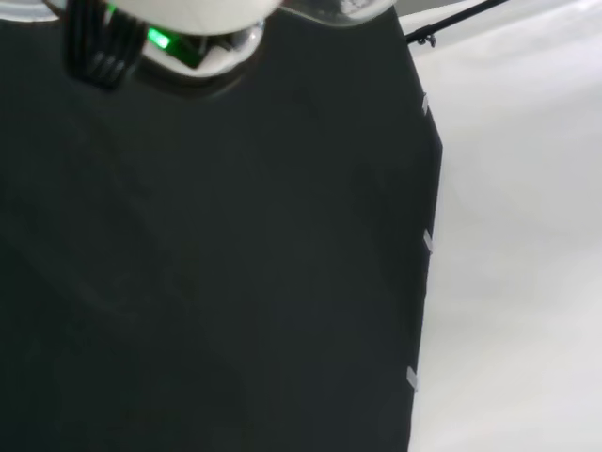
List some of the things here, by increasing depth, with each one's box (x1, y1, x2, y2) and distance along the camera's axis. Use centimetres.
gray tape piece: [406, 366, 419, 392]; 85.2 cm
black metal pole: [406, 0, 509, 45]; 125.7 cm

